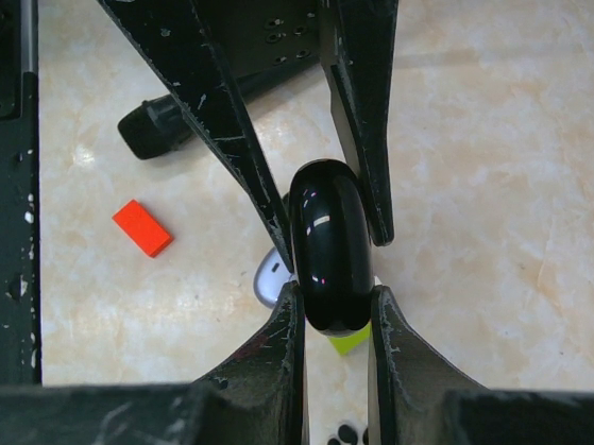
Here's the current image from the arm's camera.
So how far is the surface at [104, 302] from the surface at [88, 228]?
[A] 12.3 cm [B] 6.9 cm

[B] 6.9 cm

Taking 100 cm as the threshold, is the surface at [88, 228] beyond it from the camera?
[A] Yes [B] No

[B] No

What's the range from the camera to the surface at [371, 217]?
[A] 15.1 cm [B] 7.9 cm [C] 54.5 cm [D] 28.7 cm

[A] 15.1 cm

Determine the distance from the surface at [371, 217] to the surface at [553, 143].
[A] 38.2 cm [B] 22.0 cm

[A] 38.2 cm

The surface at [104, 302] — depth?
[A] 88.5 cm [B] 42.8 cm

[B] 42.8 cm

